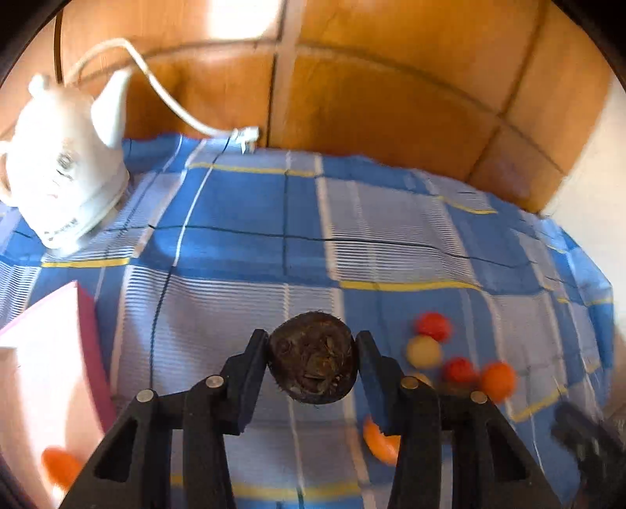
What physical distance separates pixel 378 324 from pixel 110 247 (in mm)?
253

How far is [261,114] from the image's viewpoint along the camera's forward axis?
278 mm

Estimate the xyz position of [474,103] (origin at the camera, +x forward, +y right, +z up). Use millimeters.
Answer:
(247, 267, 277)

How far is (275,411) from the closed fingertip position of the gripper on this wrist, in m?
0.056

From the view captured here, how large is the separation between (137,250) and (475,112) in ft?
1.647

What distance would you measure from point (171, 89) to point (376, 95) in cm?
28.8

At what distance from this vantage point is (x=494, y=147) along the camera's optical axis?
0.311 m

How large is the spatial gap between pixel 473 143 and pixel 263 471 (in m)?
0.522

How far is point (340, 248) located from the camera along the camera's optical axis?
0.217m

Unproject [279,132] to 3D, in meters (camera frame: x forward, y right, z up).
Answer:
(0.308, -0.046, 0.205)

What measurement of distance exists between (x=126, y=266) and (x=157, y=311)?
2.10 inches

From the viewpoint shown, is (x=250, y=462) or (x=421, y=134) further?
(x=421, y=134)

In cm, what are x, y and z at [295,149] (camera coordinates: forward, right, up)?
(33.2, -2.4, 18.8)

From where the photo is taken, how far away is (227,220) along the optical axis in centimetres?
21.0

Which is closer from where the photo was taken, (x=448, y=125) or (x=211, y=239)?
(x=211, y=239)

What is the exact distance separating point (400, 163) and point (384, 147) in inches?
1.71

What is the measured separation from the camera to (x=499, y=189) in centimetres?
39.5

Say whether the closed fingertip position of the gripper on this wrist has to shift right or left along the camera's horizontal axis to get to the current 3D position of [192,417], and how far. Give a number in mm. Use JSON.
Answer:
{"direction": "left", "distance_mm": 35}

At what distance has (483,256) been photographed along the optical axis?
0.257 m

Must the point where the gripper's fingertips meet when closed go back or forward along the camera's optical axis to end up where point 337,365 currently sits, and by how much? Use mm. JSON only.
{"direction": "back", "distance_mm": 32}

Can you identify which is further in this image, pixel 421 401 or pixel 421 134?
pixel 421 134

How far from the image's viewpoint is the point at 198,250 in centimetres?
18.5

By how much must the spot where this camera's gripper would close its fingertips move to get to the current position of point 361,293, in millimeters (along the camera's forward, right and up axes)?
(64, 42, 18)

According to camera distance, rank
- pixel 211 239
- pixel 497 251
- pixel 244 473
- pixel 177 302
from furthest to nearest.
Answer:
1. pixel 497 251
2. pixel 211 239
3. pixel 177 302
4. pixel 244 473

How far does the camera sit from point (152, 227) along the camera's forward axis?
0.191 m

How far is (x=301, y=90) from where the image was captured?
0.255 m

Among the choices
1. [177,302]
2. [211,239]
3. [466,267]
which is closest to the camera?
[177,302]
